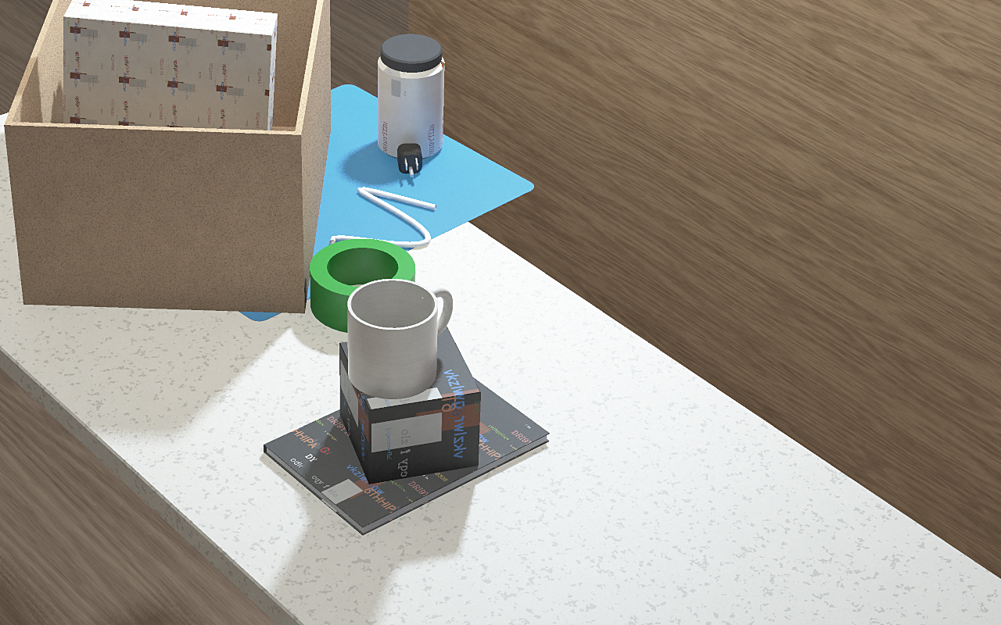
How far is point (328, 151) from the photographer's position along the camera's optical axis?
261.6 centimetres

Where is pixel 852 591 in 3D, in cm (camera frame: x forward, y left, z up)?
(199.8, -32.2, -25.5)

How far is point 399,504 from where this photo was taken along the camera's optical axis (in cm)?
206.1

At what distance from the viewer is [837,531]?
206.6 centimetres

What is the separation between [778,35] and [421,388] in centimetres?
70.5

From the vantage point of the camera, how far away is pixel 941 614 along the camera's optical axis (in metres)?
1.976

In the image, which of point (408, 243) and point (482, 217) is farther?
point (482, 217)

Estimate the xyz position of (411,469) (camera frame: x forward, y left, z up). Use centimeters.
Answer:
(208.9, 8.5, -15.1)

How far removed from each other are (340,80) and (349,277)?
2.036 meters

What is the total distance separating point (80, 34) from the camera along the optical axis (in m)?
2.276

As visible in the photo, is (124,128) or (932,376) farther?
(932,376)

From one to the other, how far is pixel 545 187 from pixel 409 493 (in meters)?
0.946

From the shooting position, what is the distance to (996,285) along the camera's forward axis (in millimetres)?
2365

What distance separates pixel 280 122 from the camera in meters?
2.651

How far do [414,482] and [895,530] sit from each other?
1.510ft

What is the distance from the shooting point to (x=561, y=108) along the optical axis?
2.857 metres

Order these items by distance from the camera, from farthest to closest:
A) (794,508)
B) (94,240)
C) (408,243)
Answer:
(408,243), (94,240), (794,508)
